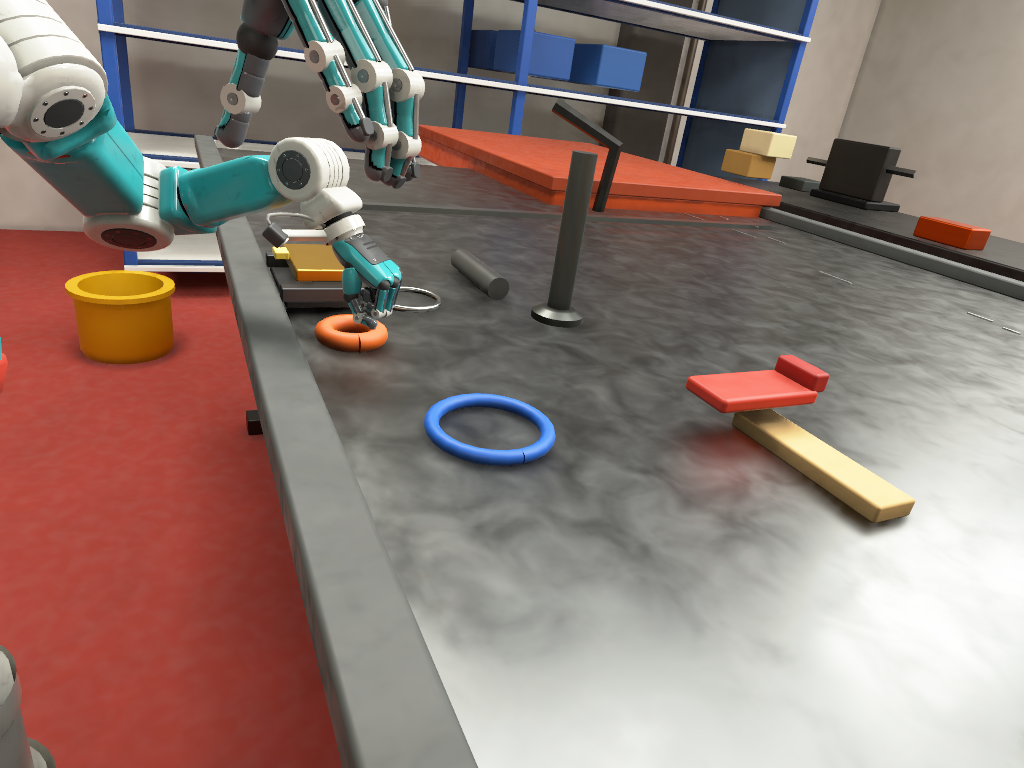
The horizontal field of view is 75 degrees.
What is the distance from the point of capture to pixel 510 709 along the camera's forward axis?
352 mm

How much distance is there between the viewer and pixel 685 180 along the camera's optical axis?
87.04 inches

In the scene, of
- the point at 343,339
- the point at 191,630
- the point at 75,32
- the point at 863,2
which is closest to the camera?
the point at 343,339

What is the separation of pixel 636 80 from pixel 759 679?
4.191 metres

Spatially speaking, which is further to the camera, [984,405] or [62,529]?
[62,529]

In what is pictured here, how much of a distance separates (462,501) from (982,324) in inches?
48.50

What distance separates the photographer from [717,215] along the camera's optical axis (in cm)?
213.4

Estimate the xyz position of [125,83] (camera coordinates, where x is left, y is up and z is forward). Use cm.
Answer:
(210.3, 163.5, 360.4)

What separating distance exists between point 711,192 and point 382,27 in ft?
6.667

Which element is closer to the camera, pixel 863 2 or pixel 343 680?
pixel 343 680

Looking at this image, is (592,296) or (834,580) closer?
(834,580)

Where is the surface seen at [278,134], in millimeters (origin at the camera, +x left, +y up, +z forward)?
(1554, 1661, 4409)

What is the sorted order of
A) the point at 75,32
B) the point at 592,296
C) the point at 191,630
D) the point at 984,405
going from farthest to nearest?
the point at 75,32
the point at 191,630
the point at 592,296
the point at 984,405

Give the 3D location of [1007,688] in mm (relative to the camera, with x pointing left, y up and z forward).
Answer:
(-311, -191, 415)

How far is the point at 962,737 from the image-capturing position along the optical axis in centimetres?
37.6

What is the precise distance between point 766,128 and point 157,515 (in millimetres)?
4400

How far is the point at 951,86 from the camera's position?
5.498 meters

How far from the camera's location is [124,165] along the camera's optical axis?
59.7 cm

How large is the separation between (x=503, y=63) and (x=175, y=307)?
2288 millimetres

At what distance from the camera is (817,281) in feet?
4.692

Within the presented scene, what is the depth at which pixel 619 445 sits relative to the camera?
636 millimetres

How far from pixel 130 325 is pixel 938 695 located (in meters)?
2.813

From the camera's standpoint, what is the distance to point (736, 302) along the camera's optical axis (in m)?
1.178
